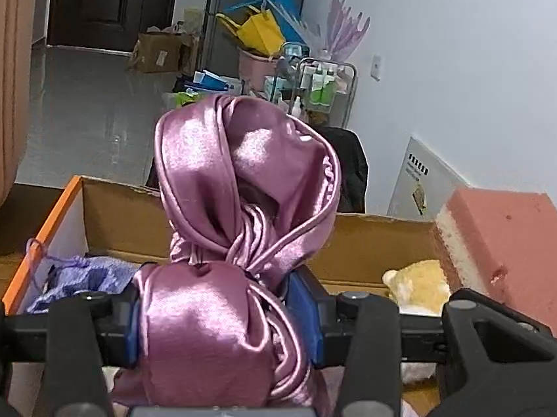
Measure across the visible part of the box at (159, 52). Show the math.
Real span ≈ 40.4 cm
Endpoints: (133, 52), (180, 52)
Span in pixels = 180 − 133 = 47 px
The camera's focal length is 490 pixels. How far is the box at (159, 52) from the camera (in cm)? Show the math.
Distance from the camera = focal length × real span ÷ span in pixels = 490 × 40.4 ÷ 47 = 421.2 cm
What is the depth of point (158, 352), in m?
0.10
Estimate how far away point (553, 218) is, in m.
0.20
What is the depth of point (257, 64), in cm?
251.2
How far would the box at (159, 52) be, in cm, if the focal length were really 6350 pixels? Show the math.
Distance from the camera = focal length × real span ÷ span in pixels = 6350 × 40.4 ÷ 47 = 5458.3 cm
